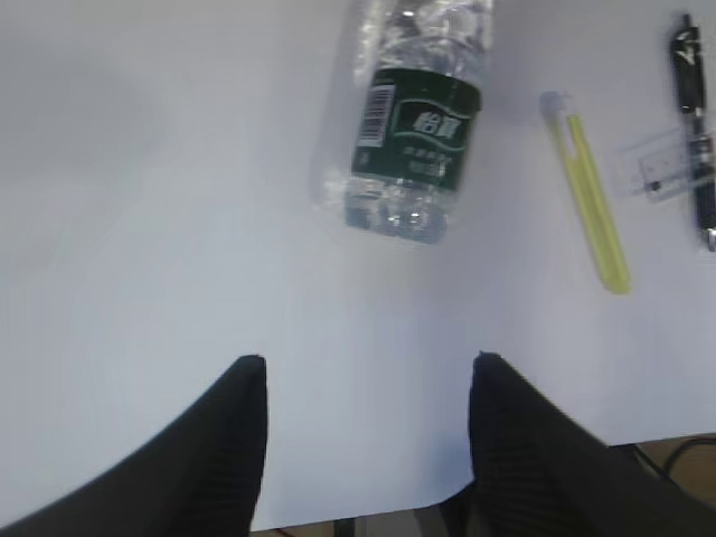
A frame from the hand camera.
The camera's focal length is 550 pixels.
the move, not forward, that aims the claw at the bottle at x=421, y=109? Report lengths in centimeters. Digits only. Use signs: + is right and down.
[+2.8, -4.0]

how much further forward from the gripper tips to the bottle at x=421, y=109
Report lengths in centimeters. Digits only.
17.8

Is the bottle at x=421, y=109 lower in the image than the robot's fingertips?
no

